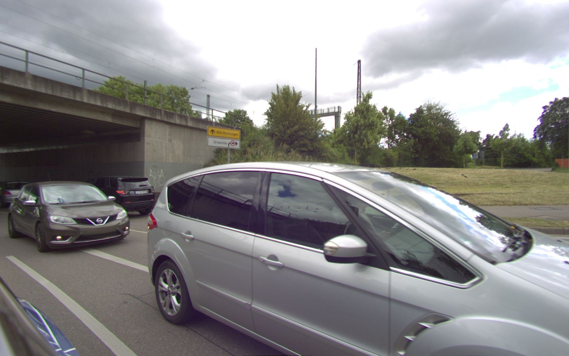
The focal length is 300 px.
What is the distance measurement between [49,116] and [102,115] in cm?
245

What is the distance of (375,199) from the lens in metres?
1.74

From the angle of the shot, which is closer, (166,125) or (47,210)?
(47,210)

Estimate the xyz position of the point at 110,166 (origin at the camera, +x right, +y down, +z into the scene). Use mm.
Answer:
(-11496, -685, 20023)

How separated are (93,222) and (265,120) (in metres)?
20.0

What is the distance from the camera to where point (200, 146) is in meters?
22.3

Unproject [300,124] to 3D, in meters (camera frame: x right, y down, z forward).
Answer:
(1.75, -4.40, 25.46)

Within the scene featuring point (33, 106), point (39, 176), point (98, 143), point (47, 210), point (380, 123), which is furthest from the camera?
point (39, 176)

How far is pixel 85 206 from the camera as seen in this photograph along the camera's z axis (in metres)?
7.08

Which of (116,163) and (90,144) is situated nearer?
(116,163)

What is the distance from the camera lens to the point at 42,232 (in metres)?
6.24

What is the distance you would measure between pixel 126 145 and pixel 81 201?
12.1 meters

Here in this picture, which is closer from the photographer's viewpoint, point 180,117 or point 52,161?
point 180,117

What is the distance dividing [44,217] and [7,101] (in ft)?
33.8

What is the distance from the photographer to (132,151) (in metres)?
18.9

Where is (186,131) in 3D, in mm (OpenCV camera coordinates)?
(-6702, -3164, 21229)

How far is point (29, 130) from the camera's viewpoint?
1992 centimetres

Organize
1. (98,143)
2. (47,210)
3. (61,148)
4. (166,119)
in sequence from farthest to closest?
(61,148) → (98,143) → (166,119) → (47,210)

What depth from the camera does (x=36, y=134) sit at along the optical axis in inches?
844

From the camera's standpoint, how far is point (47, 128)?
18969 millimetres

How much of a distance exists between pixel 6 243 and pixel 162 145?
496 inches

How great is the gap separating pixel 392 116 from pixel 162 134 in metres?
42.6

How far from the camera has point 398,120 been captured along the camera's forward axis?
51.2 meters
